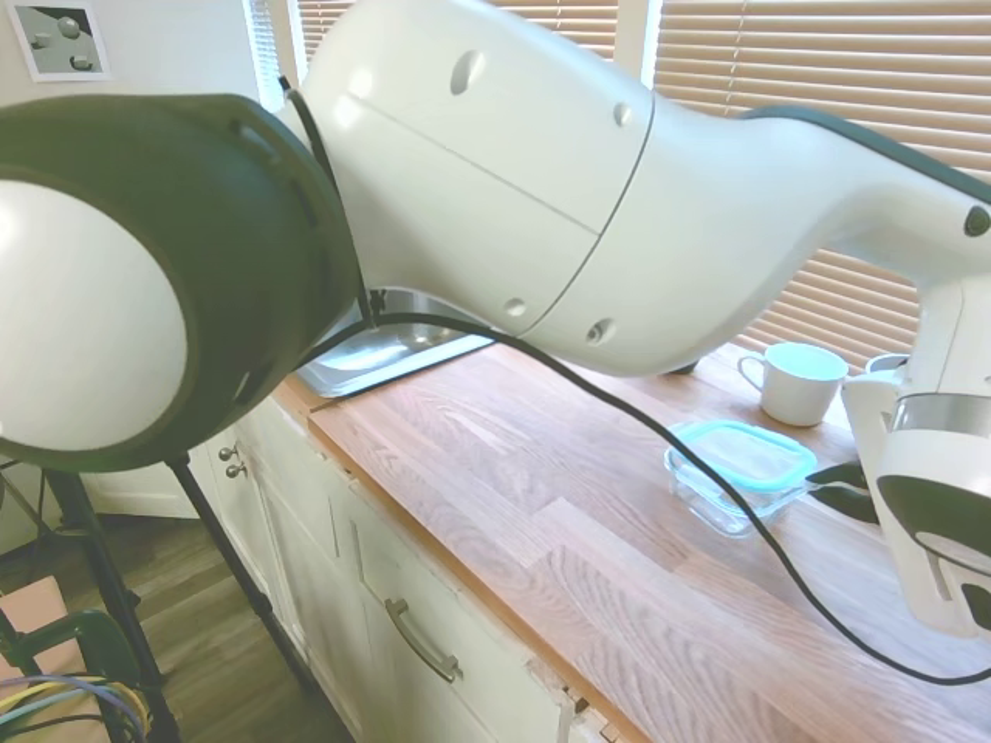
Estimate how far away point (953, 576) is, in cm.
41.3
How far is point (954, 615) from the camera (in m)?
0.431
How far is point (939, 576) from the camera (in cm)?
44.1
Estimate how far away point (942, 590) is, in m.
0.440
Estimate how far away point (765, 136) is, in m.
0.220
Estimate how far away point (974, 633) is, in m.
0.410
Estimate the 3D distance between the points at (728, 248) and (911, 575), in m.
0.414
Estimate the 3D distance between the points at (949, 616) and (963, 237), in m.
0.306
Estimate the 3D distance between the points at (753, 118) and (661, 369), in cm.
12.1
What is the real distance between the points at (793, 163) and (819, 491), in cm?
44.3
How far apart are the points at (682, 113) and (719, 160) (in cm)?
1.9
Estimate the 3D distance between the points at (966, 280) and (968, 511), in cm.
11.5
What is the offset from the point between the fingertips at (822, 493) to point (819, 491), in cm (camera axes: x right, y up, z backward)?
-1.0, 0.4, 1.4
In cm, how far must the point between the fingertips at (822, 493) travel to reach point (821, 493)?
1.8
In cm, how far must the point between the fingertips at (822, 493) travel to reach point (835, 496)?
3.6
